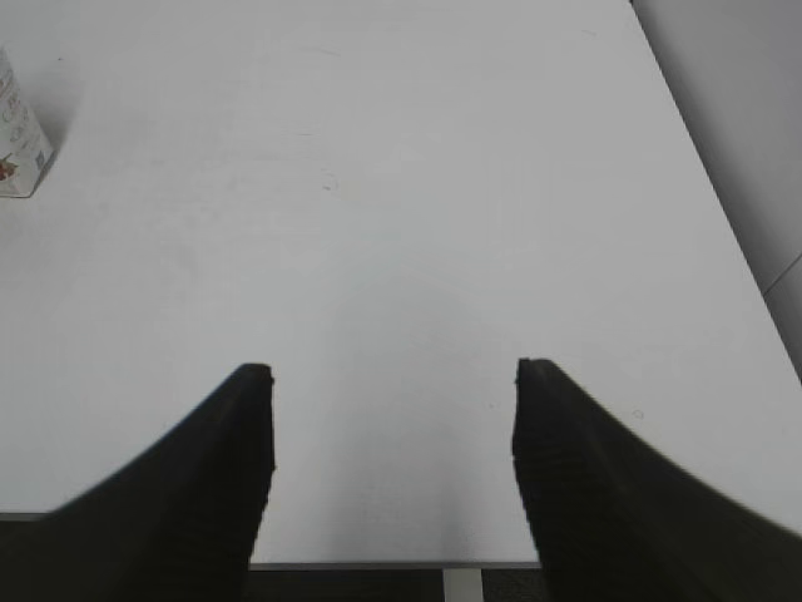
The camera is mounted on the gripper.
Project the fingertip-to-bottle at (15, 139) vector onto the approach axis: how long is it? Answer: 31.7 cm
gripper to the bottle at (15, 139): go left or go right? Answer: left
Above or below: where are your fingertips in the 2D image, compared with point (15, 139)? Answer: below
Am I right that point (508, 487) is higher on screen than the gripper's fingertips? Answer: no
